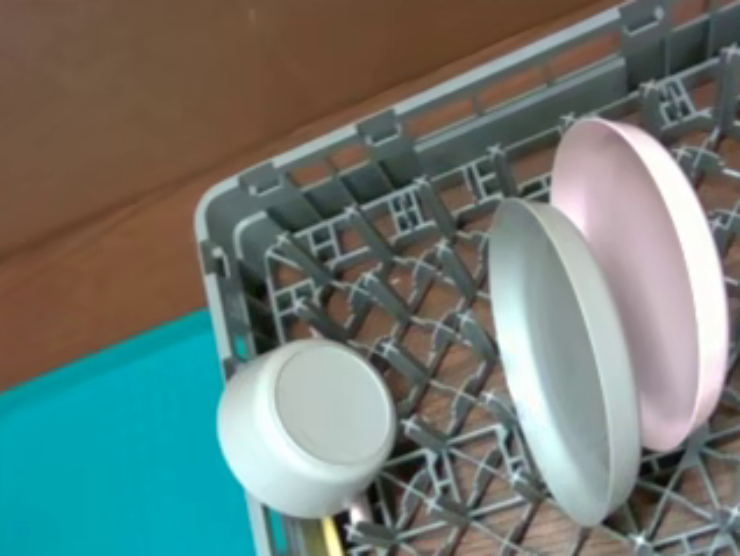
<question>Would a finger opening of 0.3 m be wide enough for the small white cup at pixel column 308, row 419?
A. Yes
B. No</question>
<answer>A. Yes</answer>
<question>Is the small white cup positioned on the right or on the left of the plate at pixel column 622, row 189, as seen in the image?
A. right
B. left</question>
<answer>B. left</answer>
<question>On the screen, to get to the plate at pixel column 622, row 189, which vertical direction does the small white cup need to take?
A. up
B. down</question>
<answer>A. up</answer>
